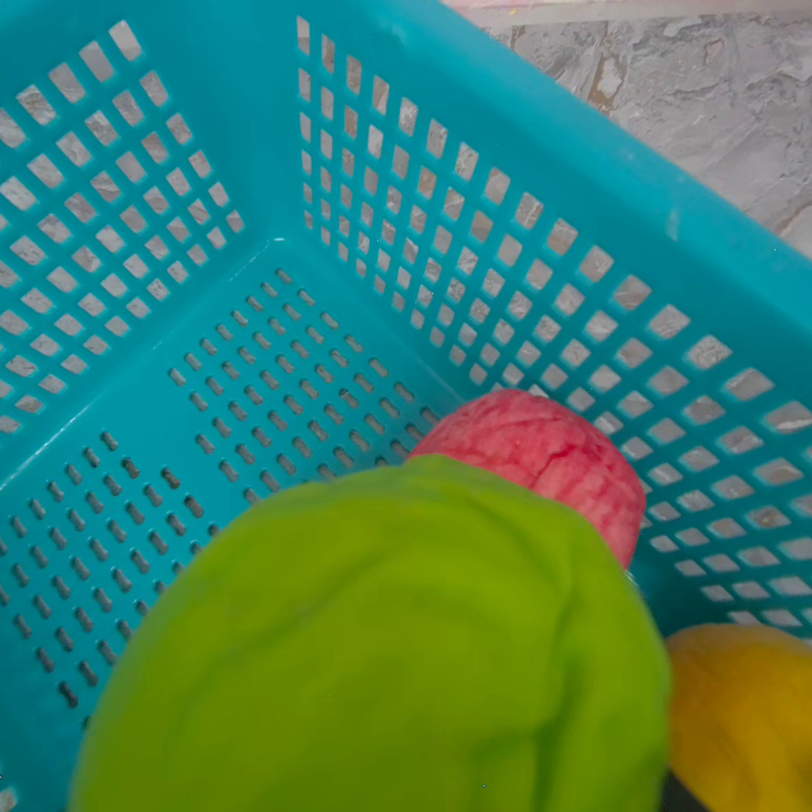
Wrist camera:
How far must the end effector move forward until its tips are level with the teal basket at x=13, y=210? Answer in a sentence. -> Depth-wise, along the approach, the teal basket at x=13, y=210 lies in front of the fingers by 89 mm.
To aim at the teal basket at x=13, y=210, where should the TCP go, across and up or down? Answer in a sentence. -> To point right at the teal basket at x=13, y=210, I need to shift 113 mm to the left and 72 mm up.
